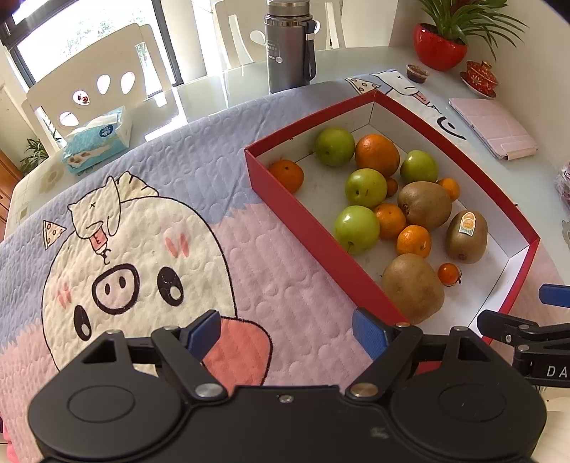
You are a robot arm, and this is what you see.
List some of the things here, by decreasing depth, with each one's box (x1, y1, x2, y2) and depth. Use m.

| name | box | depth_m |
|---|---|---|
| red plant pot | [414, 24, 468, 72] | 0.453 |
| blue tissue pack | [62, 106, 132, 173] | 0.344 |
| grey thermos bottle | [265, 0, 317, 93] | 0.296 |
| orange fruit | [386, 177, 399, 197] | 0.291 |
| green apple | [315, 128, 356, 167] | 0.287 |
| orange fruit | [269, 159, 304, 194] | 0.282 |
| green apple | [400, 150, 439, 183] | 0.276 |
| orange fruit | [355, 134, 400, 178] | 0.276 |
| orange fruit | [437, 178, 461, 202] | 0.272 |
| green apple | [345, 168, 387, 209] | 0.265 |
| orange fruit | [374, 203, 406, 239] | 0.259 |
| brown kiwi | [398, 181, 452, 230] | 0.251 |
| green apple | [334, 205, 380, 255] | 0.245 |
| orange fruit | [437, 263, 462, 287] | 0.244 |
| orange fruit | [396, 225, 431, 258] | 0.244 |
| brown kiwi | [445, 210, 488, 264] | 0.235 |
| brown kiwi | [381, 254, 445, 324] | 0.209 |

